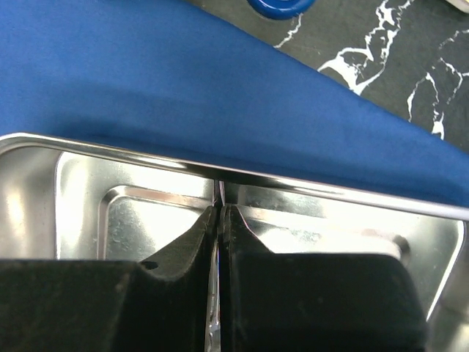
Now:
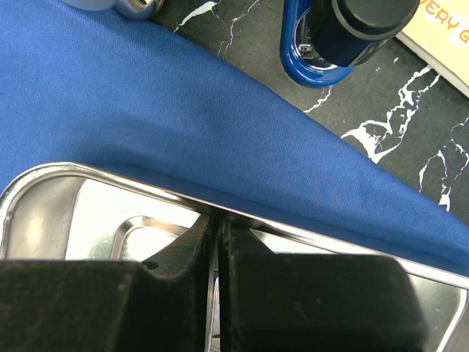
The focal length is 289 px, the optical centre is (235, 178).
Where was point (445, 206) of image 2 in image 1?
[439, 134]
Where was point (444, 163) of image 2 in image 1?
[434, 86]
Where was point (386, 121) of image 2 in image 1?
[365, 46]
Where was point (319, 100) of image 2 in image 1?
[290, 32]
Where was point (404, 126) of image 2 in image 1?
[386, 50]
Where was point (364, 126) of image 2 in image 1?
[342, 55]
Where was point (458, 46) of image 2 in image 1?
out of view
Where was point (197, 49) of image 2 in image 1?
out of view
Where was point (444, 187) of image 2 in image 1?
[436, 113]
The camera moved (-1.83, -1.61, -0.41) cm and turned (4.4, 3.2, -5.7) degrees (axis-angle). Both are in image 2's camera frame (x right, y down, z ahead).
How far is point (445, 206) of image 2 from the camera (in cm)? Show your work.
Same point in image 1: (439, 134)
Lens distortion: small
Without the rotation = (439, 134) rotated by (-4.4, -3.2, 5.7) degrees = (417, 176)
Disparity in y = 176 - 206 = -30 px
Pixels from centre = 176 - 178 = -2 px
Depth = (focal length × move down - pixels from centre × move ahead) / disparity = (289 × (-1.61) - (-2) × (-0.41)) / (-30) = (-465.29 - 0.82) / (-30) = -466.11 / (-30) = 15.5 cm
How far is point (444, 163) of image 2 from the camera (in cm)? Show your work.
Same point in image 1: (434, 86)
Lens distortion: small
Without the rotation = (434, 86) rotated by (-4.4, -3.2, 5.7) degrees = (414, 131)
Disparity in y = 131 - 163 = -32 px
Pixels from centre = 131 - 178 = -47 px
Depth = (focal length × move down - pixels from centre × move ahead) / disparity = (289 × (-1.61) - (-47) × (-0.41)) / (-32) = (-465.29 - 19.27) / (-32) = -484.56 / (-32) = 15.1 cm
